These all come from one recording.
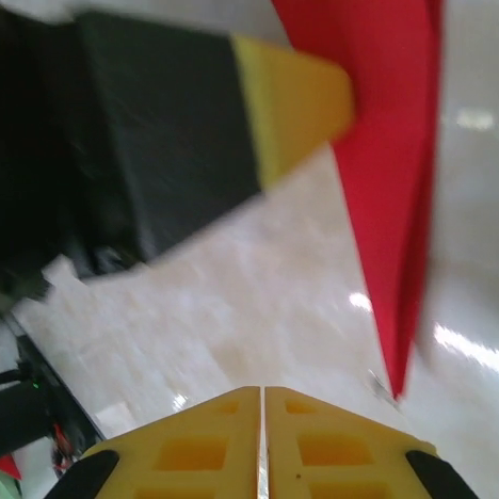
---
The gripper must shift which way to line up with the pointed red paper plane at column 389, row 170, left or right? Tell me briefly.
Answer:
right
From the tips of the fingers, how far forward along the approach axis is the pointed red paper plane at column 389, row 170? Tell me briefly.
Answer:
Close to 4.3 centimetres.
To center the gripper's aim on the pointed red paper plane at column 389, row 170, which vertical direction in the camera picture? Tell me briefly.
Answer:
Up, in the camera frame.
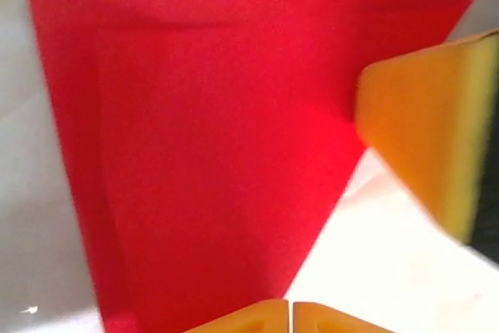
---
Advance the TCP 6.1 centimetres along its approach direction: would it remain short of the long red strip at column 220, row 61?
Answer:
No.
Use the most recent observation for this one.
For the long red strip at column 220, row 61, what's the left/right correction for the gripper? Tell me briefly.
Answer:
Around 1.4 centimetres left.
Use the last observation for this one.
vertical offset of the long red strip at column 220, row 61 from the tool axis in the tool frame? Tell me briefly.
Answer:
You need 4.3 centimetres up.
